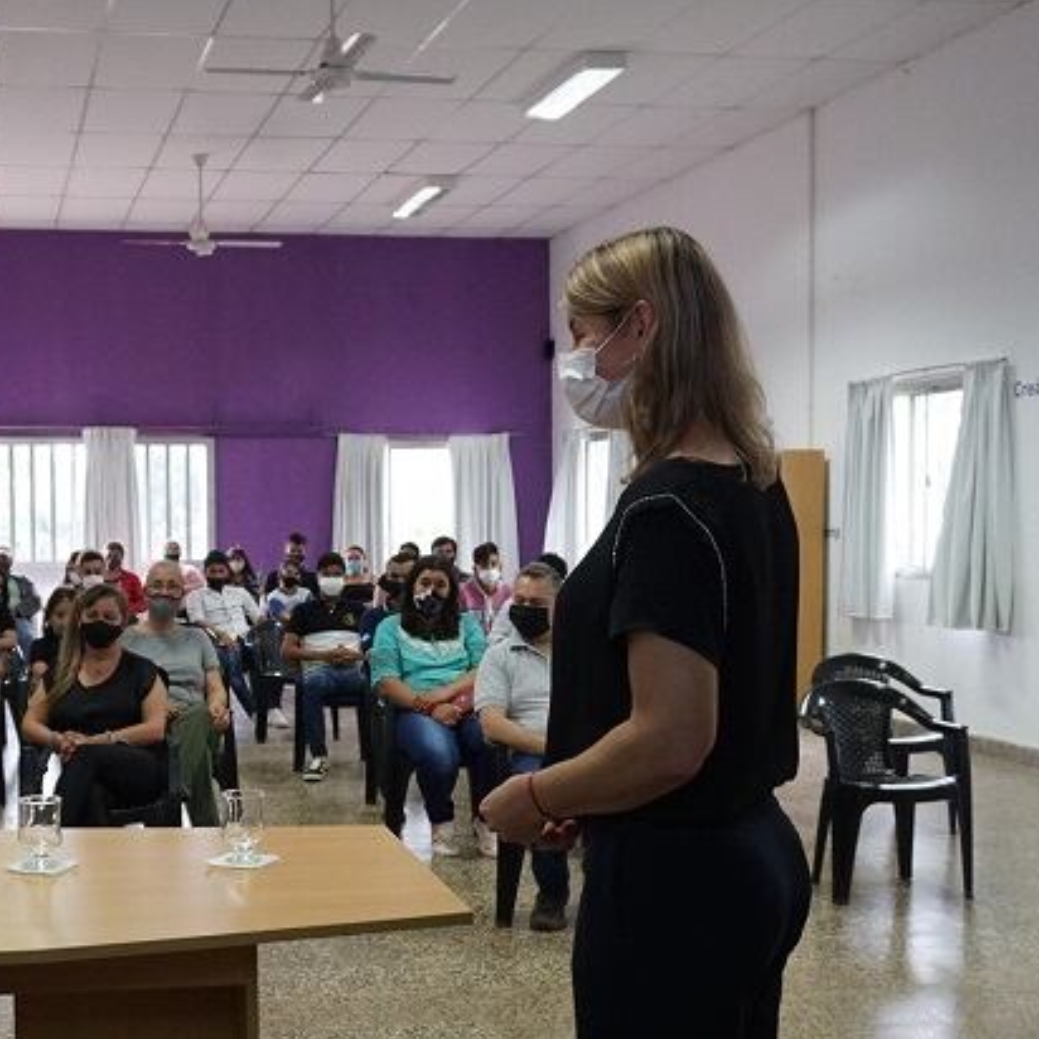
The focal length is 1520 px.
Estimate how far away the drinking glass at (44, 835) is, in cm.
273.2
